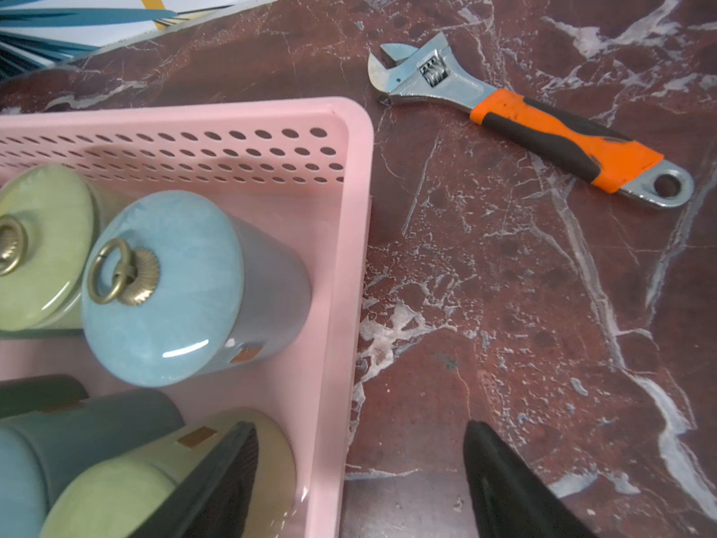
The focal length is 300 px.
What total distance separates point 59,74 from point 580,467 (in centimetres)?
52.0

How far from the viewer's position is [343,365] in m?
0.114

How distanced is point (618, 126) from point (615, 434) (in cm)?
16.5

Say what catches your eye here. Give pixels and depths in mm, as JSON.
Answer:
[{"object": "yellow-green canister", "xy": [122, 493], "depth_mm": 112}, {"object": "adjustable wrench", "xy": [541, 130], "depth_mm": 178}]

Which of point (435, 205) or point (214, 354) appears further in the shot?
point (435, 205)

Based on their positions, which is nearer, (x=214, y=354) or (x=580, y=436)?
(x=214, y=354)

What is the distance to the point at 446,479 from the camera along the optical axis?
17.2cm

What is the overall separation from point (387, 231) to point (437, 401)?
0.337ft

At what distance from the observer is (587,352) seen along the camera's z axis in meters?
0.169

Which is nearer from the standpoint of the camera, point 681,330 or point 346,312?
point 346,312

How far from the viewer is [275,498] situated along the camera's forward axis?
0.545ft

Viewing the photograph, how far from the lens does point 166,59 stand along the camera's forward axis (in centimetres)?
27.0

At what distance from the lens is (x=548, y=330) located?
174 mm

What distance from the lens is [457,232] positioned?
19.3cm

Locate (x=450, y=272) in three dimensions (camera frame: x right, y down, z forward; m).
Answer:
(0.058, 0.002, 0.190)

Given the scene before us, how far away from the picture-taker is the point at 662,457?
0.155 metres

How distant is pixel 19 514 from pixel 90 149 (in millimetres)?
181

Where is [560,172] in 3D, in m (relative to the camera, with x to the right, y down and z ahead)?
(0.124, -0.056, 0.185)
